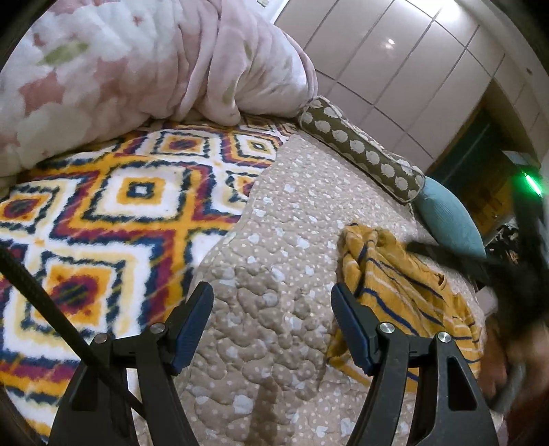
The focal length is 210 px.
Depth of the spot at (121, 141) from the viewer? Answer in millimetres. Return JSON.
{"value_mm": 213}
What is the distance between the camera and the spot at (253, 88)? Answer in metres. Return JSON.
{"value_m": 0.319}
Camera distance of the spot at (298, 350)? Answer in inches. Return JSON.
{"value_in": 5.9}
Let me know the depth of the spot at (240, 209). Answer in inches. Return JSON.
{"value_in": 8.9}
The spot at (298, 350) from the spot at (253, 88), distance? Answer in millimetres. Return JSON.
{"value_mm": 394}
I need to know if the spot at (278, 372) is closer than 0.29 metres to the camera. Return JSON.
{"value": true}
